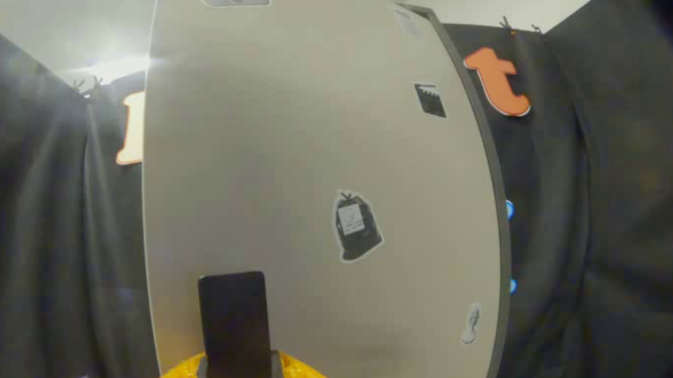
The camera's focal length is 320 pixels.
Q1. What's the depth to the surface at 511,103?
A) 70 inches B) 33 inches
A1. B) 33 inches

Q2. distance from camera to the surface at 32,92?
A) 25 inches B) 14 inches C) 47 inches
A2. A) 25 inches

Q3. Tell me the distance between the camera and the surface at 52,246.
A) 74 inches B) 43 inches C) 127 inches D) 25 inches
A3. D) 25 inches

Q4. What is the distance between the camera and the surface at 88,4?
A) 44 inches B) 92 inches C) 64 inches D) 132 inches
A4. A) 44 inches

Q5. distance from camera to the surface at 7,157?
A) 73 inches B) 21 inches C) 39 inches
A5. B) 21 inches

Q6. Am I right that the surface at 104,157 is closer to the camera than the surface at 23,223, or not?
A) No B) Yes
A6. A) No

